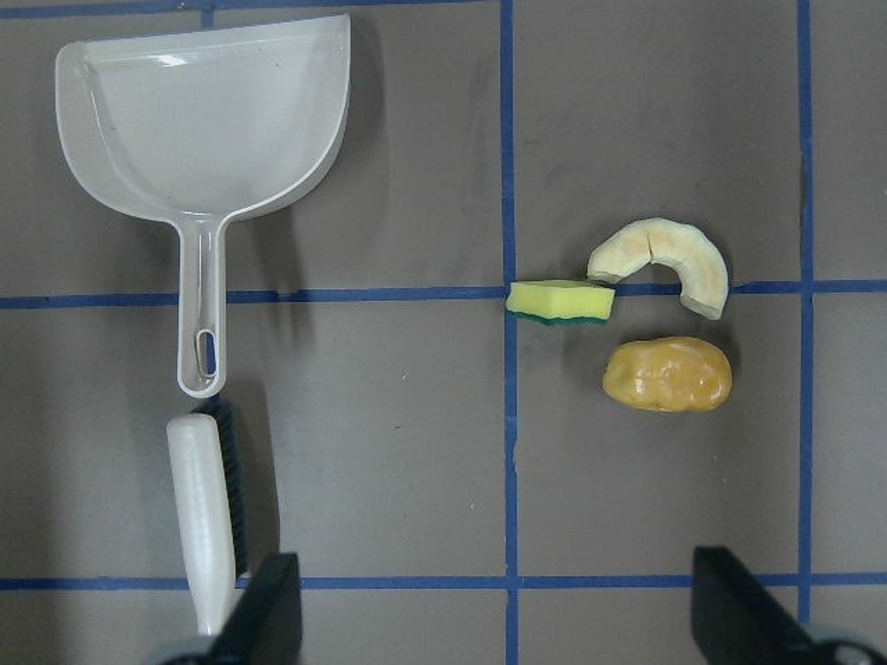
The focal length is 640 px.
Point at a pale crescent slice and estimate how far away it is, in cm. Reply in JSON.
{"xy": [667, 259], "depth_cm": 49.7}
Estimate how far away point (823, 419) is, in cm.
52.1
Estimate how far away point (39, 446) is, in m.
0.540
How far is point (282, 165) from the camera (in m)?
0.519
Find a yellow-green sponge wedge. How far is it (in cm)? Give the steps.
Location: (560, 301)
Edges: (506, 301), (613, 301)
Apparent size = 613 - 506 = 107 px
Physical size ≈ 8.2 cm
Depth = focal length × physical size / apparent size = 640 × 8.2 / 107 = 49.0 cm
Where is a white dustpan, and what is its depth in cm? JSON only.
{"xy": [208, 125], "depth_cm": 52.3}
